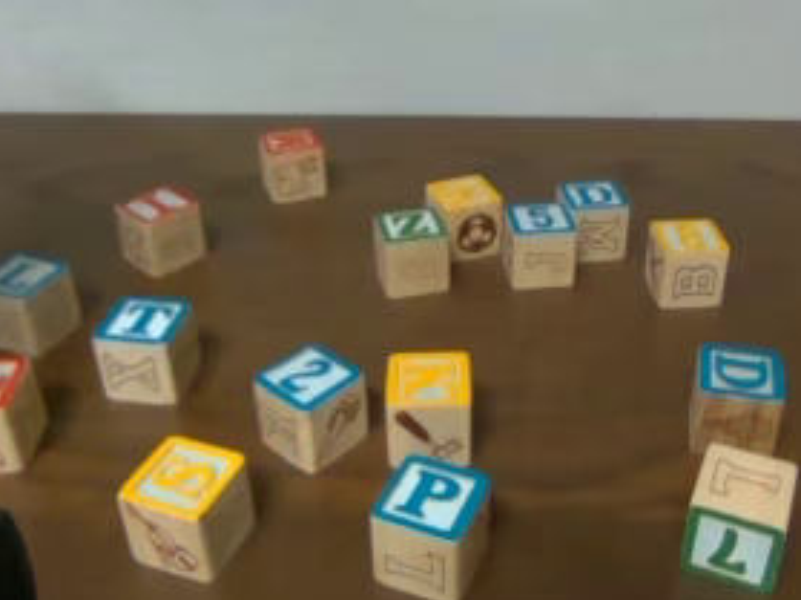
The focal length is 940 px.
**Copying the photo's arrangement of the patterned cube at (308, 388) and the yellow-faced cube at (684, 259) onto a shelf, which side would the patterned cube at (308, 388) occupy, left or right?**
left

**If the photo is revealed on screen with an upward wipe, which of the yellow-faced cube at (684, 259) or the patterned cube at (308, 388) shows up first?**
the patterned cube

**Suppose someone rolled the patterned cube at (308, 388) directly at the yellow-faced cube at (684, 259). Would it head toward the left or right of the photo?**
right

